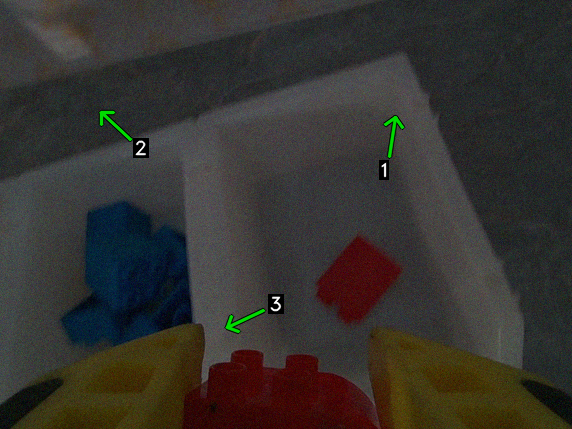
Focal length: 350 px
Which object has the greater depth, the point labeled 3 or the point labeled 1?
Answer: The point labeled 1 is more distant.
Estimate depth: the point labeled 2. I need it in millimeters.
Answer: I'd estimate 338 mm.
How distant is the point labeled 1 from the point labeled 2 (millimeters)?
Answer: Around 283 mm.
